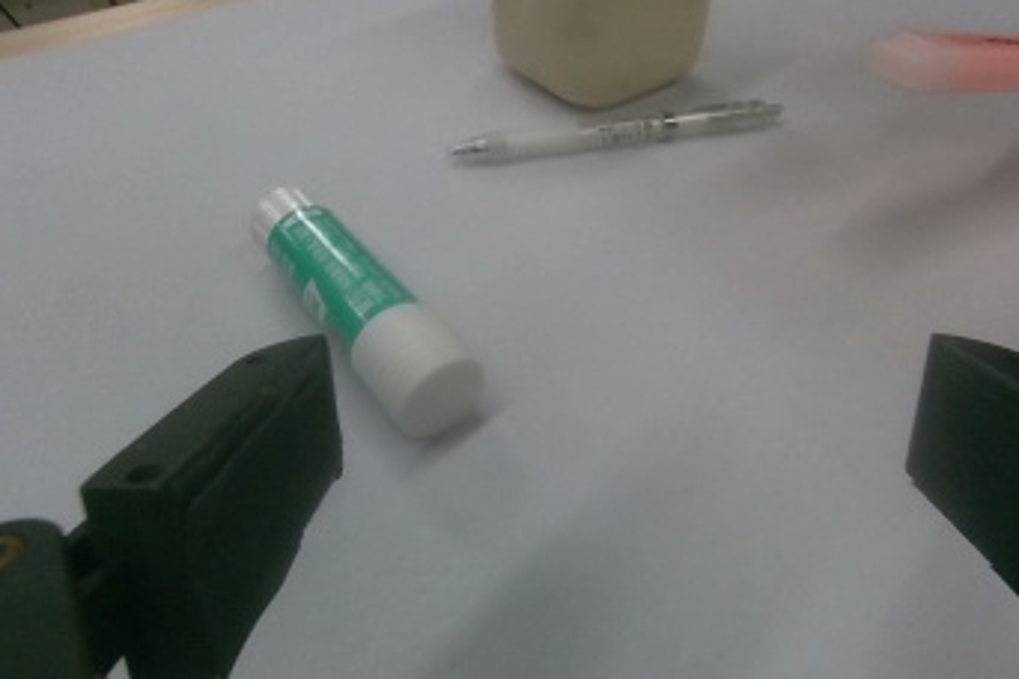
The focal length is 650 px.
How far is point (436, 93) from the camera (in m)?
0.303
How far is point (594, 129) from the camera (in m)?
0.270
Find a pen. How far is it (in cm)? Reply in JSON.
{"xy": [618, 132], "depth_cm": 27.0}
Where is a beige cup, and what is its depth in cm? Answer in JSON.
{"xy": [603, 22], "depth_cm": 25.8}
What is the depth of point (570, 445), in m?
0.173
